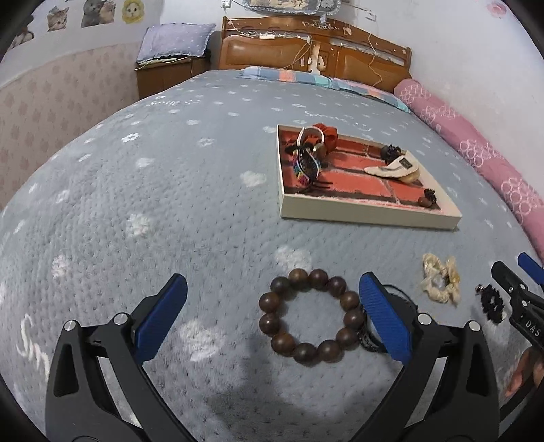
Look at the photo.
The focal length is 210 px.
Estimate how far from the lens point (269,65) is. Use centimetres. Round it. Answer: 143 cm.
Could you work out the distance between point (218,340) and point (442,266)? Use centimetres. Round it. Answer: 26 cm.
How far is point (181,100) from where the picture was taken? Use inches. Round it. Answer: 26 in.
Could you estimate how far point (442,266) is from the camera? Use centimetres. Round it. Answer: 19 cm.
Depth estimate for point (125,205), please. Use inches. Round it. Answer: 9 in.
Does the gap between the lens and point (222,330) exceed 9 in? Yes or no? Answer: No.
